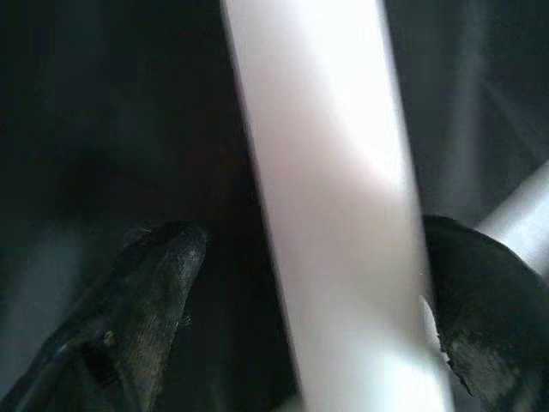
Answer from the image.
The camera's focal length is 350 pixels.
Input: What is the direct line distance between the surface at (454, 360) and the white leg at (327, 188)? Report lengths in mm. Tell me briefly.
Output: It comes to 47 millimetres.
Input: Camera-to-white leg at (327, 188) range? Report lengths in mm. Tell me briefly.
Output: About 77 millimetres.
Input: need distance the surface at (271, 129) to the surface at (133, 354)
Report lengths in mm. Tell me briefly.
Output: Roughly 54 millimetres.
